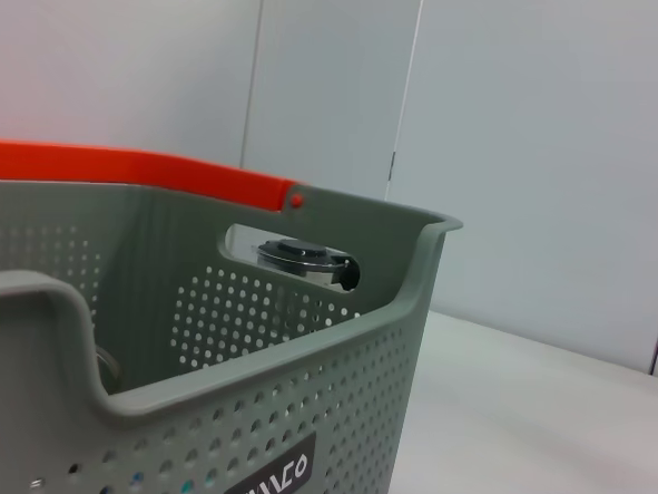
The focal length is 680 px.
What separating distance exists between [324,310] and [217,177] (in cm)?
12.1

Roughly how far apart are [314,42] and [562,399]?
0.438 meters

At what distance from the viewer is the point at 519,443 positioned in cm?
55.9

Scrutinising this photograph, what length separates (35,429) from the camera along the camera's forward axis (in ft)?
0.510

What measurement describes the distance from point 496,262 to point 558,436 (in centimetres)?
34.4

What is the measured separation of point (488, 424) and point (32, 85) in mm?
441

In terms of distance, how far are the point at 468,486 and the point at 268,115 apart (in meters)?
0.382

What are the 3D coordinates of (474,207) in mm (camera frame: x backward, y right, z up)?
(-905, 193, 52)

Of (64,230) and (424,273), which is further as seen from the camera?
(64,230)

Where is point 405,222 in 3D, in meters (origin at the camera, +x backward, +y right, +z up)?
(-0.405, 0.046, 0.015)

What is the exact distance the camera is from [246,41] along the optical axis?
612 mm

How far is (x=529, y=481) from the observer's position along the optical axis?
0.499m

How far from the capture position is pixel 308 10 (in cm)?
68.5

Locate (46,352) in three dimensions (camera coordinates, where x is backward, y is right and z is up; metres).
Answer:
(-0.150, -0.063, -0.023)

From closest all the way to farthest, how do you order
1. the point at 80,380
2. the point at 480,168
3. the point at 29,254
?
the point at 80,380
the point at 29,254
the point at 480,168

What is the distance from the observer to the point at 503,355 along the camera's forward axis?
2.592ft

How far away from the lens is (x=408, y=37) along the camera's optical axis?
0.892 m

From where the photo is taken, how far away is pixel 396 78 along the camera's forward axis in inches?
35.09

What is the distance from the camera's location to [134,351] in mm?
491

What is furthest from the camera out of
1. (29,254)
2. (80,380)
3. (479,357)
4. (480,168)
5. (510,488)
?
(480,168)

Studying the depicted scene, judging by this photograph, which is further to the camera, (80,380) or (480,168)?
(480,168)

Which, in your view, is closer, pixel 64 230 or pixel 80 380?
pixel 80 380

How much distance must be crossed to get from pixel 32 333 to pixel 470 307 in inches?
32.27
